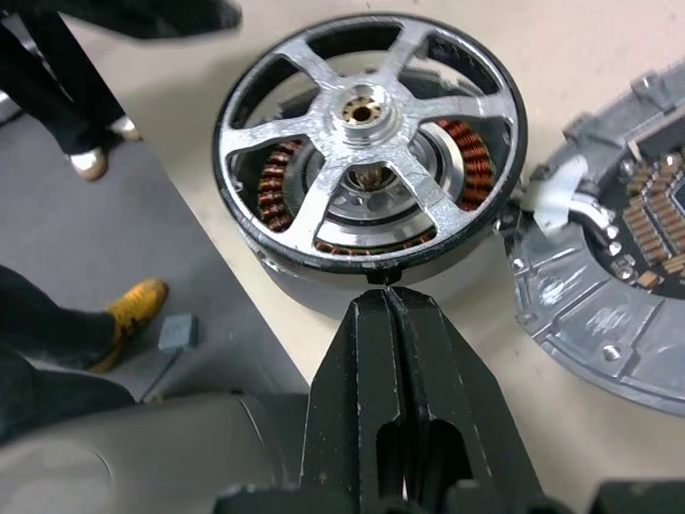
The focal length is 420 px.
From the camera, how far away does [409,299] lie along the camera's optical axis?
88 millimetres

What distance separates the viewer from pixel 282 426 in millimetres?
296

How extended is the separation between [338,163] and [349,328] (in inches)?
1.57

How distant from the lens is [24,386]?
0.535 m

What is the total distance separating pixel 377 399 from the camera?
0.062 meters

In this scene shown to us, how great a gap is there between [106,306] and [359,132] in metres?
1.058

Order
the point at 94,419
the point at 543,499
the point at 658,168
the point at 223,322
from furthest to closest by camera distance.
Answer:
the point at 223,322
the point at 94,419
the point at 658,168
the point at 543,499

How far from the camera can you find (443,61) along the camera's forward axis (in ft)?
0.385

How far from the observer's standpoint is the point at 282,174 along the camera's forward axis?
0.115 meters

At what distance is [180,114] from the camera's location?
0.207 m

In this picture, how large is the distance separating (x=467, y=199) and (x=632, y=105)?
1.78 inches

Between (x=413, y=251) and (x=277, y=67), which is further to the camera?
(x=277, y=67)

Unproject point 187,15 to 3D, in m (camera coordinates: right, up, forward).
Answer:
(-0.043, 0.069, 0.120)

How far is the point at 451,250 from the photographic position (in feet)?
0.315

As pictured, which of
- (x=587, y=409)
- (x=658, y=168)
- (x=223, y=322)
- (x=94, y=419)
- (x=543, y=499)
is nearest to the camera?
(x=543, y=499)

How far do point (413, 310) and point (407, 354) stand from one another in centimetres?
1.3

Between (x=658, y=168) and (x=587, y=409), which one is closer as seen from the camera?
(x=658, y=168)

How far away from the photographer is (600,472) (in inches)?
4.22

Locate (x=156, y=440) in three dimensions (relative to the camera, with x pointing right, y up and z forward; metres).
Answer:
(-0.101, -0.101, 0.230)

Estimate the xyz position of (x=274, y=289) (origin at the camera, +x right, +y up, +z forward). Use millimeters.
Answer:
(-23, -12, 153)

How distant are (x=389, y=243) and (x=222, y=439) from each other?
0.674 feet

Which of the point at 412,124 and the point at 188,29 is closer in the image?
the point at 412,124

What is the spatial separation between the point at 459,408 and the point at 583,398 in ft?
0.248
